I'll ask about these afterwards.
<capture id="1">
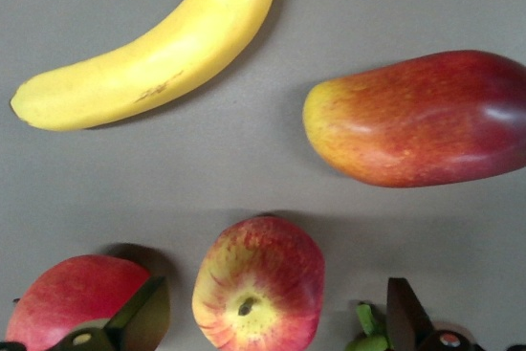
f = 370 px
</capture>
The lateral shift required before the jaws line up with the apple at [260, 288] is 0.9cm left.
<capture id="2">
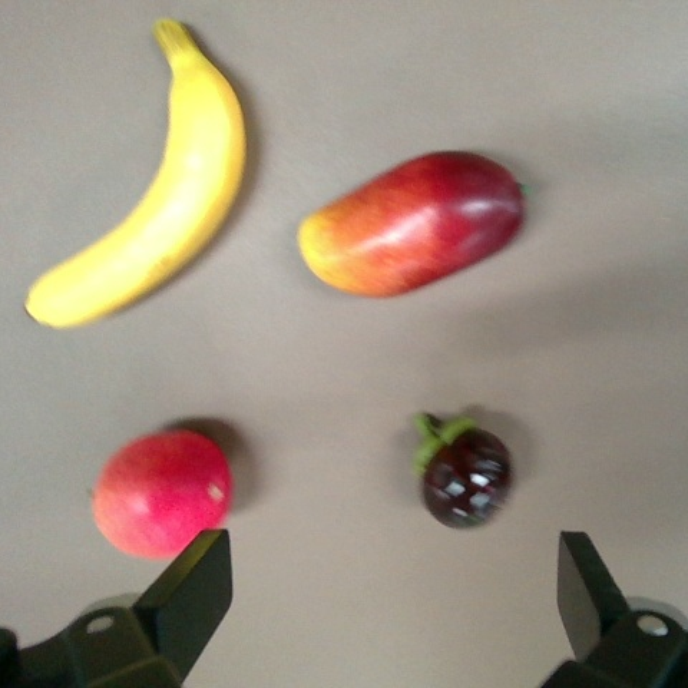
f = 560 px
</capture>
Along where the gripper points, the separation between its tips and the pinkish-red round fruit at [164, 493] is 14.9cm.
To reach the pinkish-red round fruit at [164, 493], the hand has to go left.
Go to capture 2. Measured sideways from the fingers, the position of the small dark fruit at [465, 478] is 3.1cm right.
